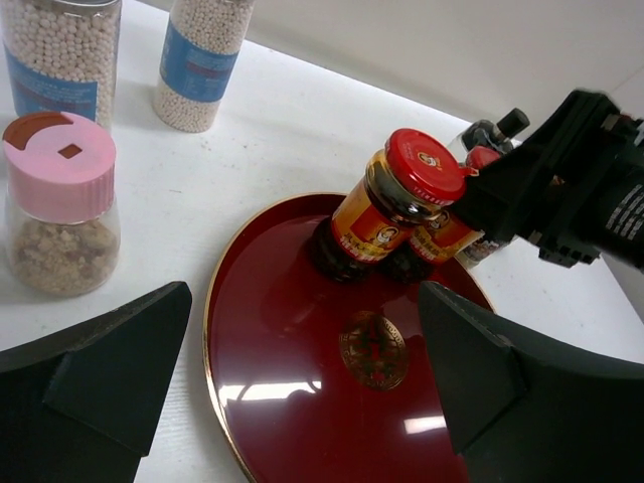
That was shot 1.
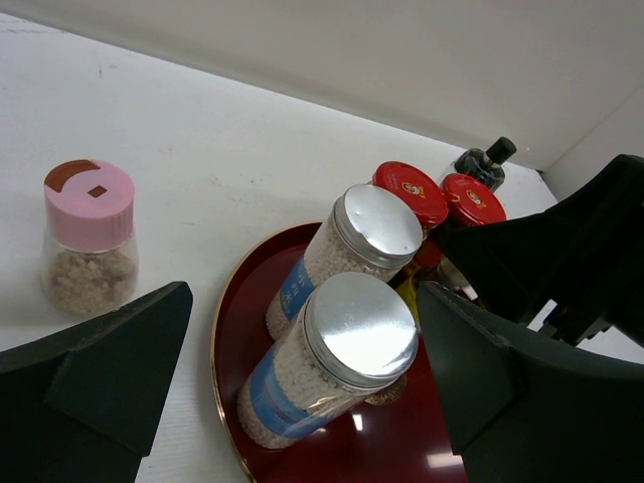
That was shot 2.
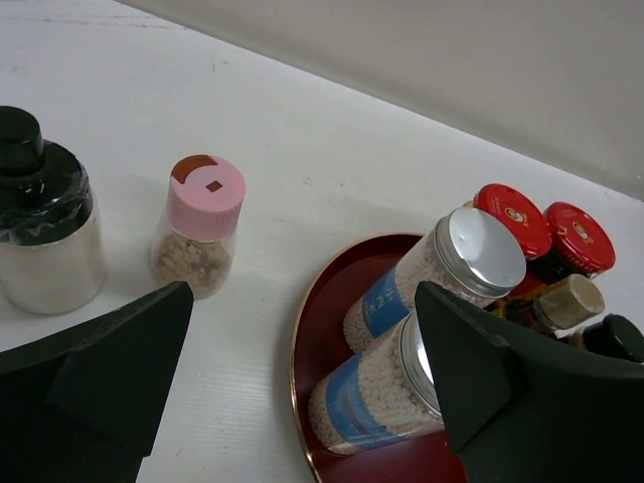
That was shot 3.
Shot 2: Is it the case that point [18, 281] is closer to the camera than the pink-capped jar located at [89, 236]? no
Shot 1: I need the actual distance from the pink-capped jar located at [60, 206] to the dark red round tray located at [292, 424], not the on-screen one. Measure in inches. 7.8
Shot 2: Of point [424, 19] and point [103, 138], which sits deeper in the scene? point [424, 19]
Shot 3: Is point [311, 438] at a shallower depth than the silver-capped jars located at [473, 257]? no
